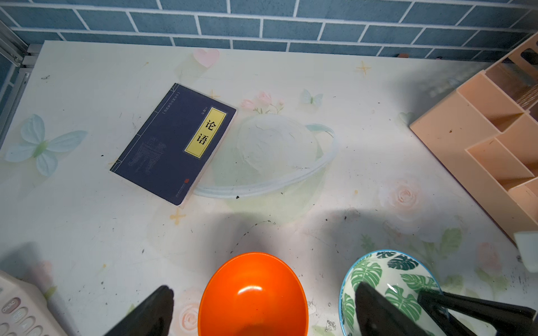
<question>How far must the jaws travel forward to reach the level of the peach file organiser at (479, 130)? Give it in mm. A rough figure will do.</question>
<answer>213 millimetres.</answer>
<question>Do you know how far the fingertips are from the dark blue book? Give it in mm. A rough figure will do.</question>
<answer>274 millimetres.</answer>
<question>The peach file organiser sits on which side of the fingers, left or right?</question>
<answer>Right.</answer>
<question>From the wrist cam's point of view, where is the glossy orange bowl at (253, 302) relative to the gripper's aim, horizontally and vertically? Give it in mm. A rough figure will do.</question>
<answer>Left by 14 millimetres, down by 160 millimetres.</answer>
